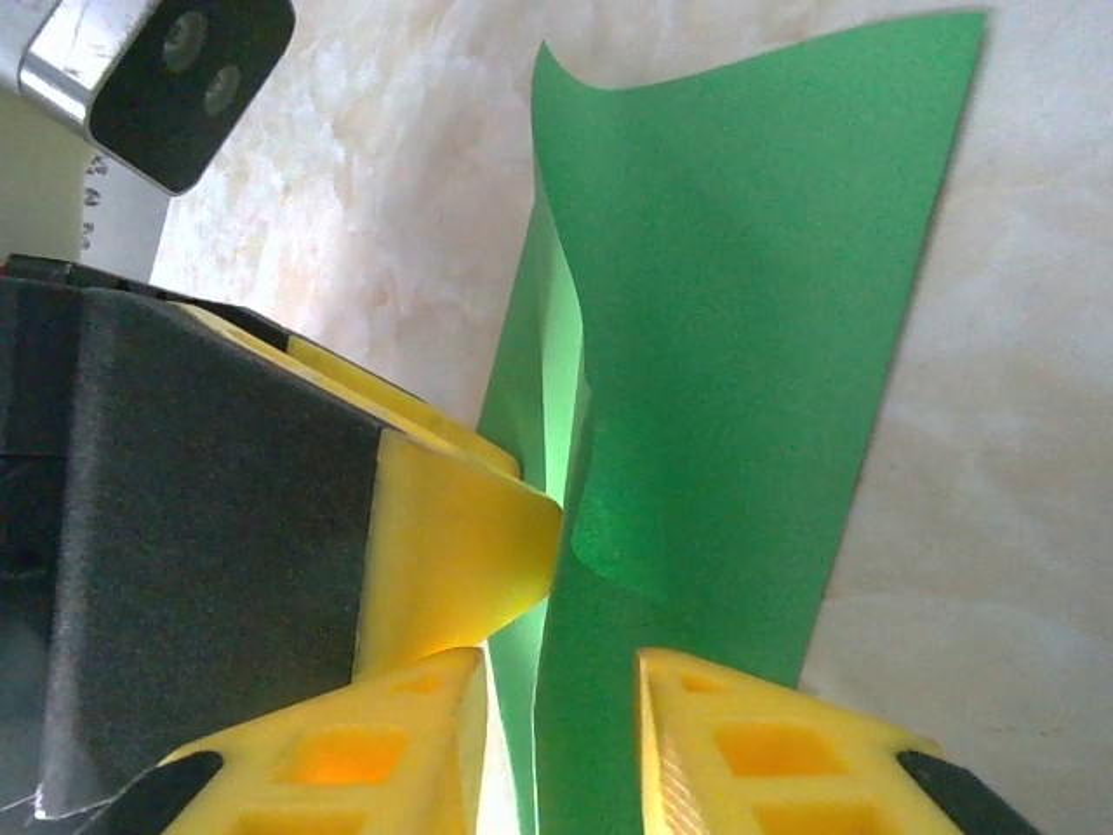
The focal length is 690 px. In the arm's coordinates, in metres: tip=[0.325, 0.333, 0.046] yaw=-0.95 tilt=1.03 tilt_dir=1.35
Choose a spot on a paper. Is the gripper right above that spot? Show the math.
Paper: at (748, 313)
Going straight down, the gripper lands at: (711, 665)
Offset right in the image ≈ 0.013 m
Offset up in the image ≈ 0.060 m
Image right, in the arm's axes = (cos(yaw), sin(yaw)) = (cos(-0.95), sin(-0.95)) = (0.582, -0.813)
Image up, in the arm's axes = (-sin(yaw), cos(yaw)) = (0.813, 0.582)
Move = offset right × image right + offset up × image up = 0.013 × (0.582, -0.813) + 0.060 × (0.813, 0.582) = (0.056, 0.024) m
Goal = tip + move = (0.325, 0.333) + (0.056, 0.024) = (0.381, 0.357) m
Length of the move = √(0.056² + 0.024²) = 0.061 m
Lined up (within 0.02 m)? 0.061 ≥ 0.02, so no
